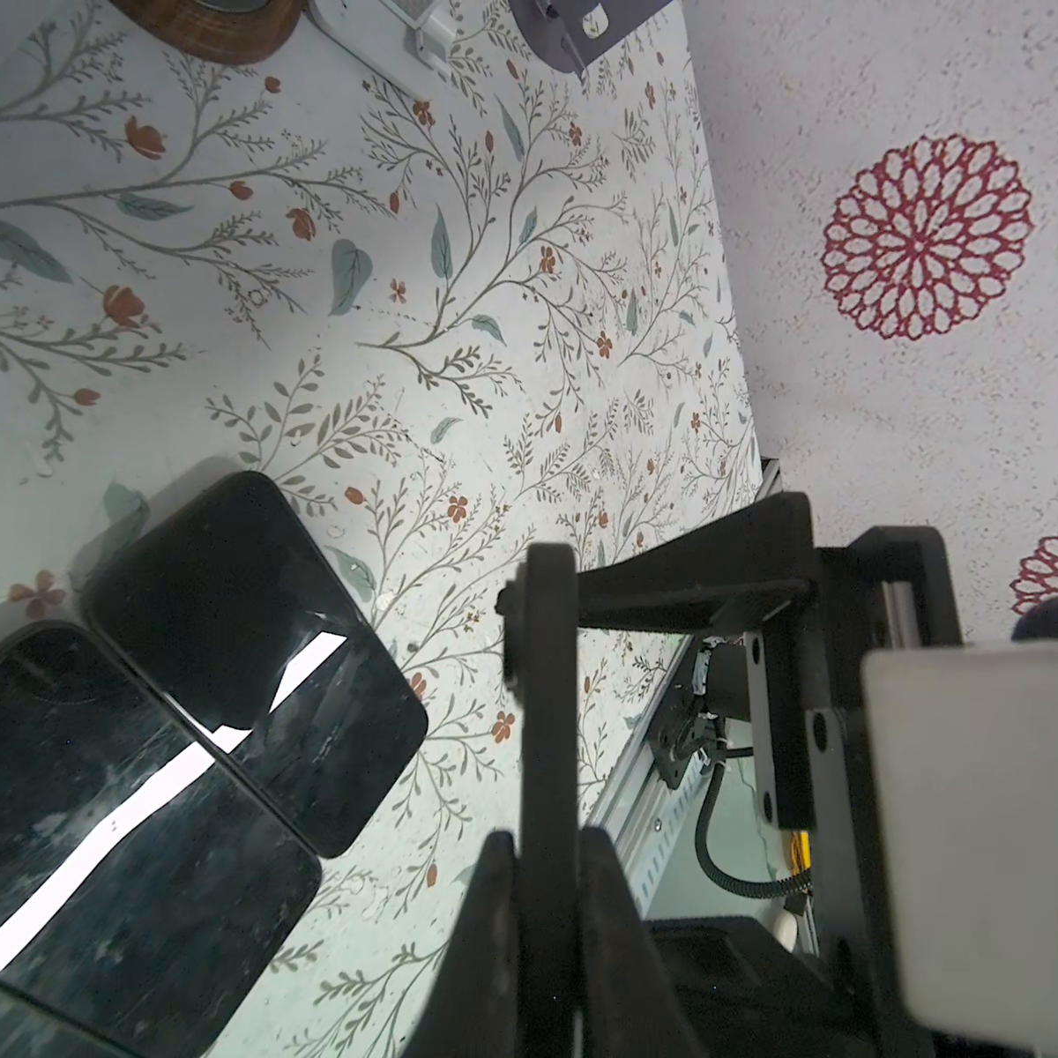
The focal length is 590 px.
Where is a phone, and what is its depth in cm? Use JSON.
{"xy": [224, 607], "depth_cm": 21.1}
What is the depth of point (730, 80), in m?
0.57
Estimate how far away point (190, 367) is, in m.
0.21
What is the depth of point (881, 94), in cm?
52.5
